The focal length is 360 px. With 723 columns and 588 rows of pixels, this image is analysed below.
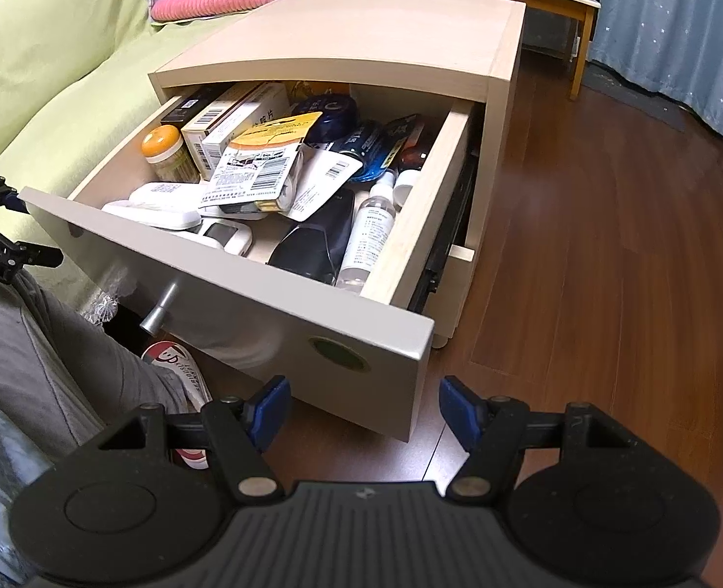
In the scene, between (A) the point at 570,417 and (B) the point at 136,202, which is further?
(B) the point at 136,202

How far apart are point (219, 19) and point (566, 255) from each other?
95.9 centimetres

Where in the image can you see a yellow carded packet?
[265,157]

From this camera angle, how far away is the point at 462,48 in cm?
25.1

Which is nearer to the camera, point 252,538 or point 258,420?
point 252,538

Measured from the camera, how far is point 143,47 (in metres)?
0.649

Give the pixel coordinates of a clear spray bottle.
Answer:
(373,230)

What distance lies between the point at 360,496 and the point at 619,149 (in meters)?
1.120

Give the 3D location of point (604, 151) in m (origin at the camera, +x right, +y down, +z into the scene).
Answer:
(0.656, -0.386, 0.798)

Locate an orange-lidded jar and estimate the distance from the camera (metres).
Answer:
(165, 149), 0.315 metres

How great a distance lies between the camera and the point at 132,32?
2.450 feet

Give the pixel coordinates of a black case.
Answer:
(314, 245)

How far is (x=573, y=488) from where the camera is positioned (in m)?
0.050

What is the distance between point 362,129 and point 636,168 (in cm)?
86.8

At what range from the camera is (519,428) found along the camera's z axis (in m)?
0.075

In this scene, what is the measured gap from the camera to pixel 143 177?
343 millimetres

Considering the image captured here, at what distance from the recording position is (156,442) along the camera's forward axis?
6.6 centimetres

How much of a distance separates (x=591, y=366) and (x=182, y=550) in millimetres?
636

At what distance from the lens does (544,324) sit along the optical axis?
1.894 ft

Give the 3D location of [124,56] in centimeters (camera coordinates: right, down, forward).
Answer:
(-60.1, -59.7, 64.9)

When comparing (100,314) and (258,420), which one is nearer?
(258,420)
